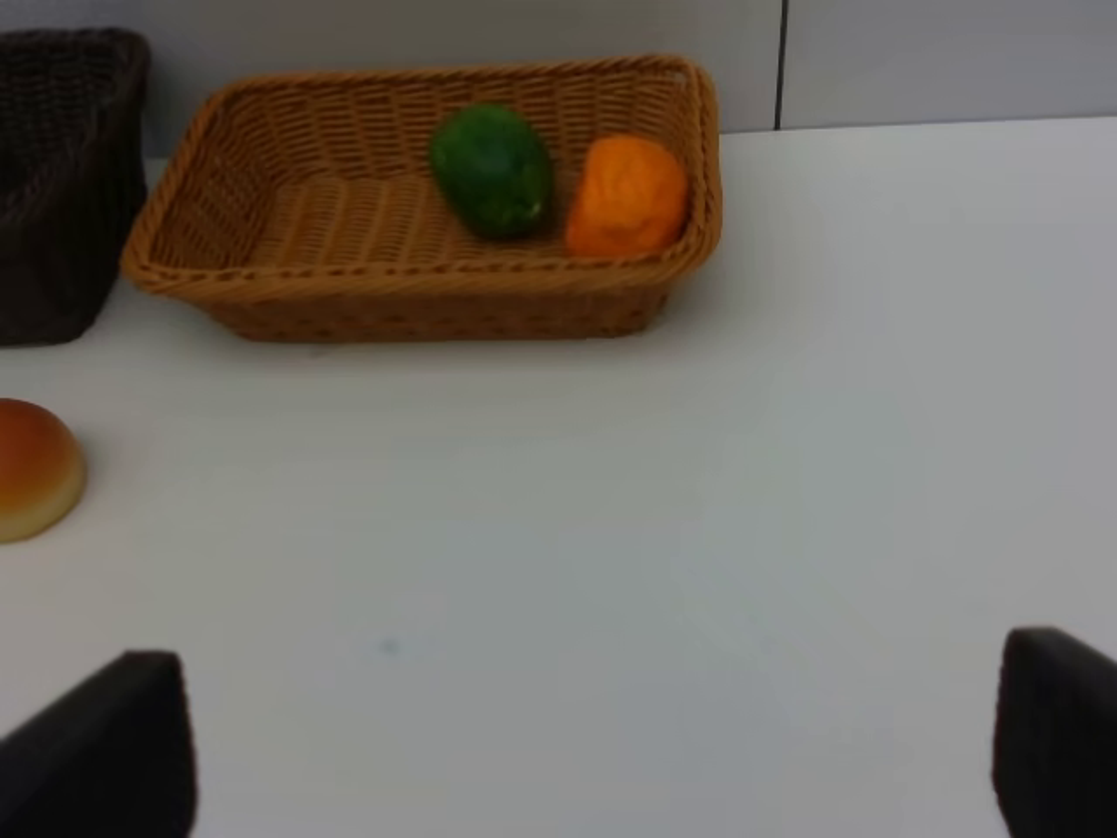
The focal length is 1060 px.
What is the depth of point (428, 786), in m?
0.412
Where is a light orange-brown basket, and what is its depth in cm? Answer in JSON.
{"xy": [297, 219], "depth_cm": 66.6}
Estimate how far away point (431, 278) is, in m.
0.522
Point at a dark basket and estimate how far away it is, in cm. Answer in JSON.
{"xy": [72, 82], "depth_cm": 65.7}
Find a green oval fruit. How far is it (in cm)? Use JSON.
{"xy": [491, 161], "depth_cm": 59.9}
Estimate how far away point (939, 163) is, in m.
0.660
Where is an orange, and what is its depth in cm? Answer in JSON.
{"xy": [630, 201], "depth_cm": 55.7}
